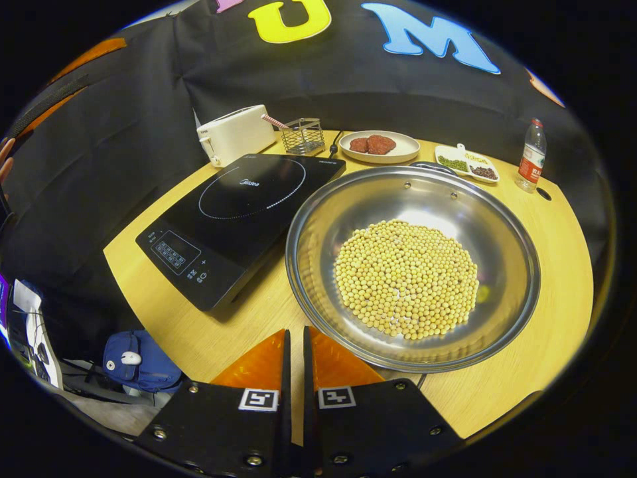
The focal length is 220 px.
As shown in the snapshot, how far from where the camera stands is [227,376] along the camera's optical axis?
0.076 metres

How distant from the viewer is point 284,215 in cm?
27.7

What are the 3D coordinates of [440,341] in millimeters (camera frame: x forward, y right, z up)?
(160, 122, -109)

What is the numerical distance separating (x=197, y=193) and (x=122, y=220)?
77.8 cm

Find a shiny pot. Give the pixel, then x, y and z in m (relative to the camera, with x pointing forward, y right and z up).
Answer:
(414,265), at (0.228, 0.111, -0.034)

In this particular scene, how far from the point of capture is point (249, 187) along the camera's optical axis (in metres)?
0.340

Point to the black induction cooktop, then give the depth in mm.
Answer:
(237,219), 282 mm

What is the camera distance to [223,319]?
0.729 ft

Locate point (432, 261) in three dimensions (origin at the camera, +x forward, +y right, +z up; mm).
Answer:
(229, 138, -29)

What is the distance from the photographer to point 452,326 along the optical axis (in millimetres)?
170

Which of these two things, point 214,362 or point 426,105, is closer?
point 214,362

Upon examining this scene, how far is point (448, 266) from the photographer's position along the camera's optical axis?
0.220m

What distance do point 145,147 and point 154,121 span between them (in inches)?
6.31

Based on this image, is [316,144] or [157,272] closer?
[157,272]

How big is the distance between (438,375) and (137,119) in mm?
1361

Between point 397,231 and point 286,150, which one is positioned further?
point 286,150

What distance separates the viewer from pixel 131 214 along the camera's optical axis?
2.439 ft

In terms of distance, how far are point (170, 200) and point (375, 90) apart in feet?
2.256

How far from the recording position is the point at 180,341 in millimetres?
198
